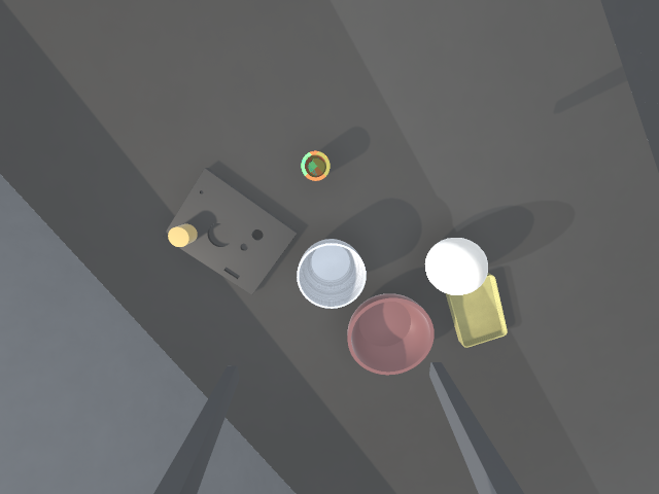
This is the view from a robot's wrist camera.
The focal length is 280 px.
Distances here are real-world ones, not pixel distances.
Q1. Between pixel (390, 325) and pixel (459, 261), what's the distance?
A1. 13.4 cm

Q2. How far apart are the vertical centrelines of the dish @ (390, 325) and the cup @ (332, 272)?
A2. 11.3 cm

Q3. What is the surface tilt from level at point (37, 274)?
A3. 90°

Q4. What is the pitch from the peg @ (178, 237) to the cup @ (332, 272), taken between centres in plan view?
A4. 17.5 cm

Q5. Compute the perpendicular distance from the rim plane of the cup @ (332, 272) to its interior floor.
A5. 5.2 cm

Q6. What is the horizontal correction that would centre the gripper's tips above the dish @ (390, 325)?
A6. 11.9 cm

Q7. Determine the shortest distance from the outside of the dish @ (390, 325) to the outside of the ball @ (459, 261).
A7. 2.9 cm

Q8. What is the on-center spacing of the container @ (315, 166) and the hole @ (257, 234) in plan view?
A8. 10.6 cm

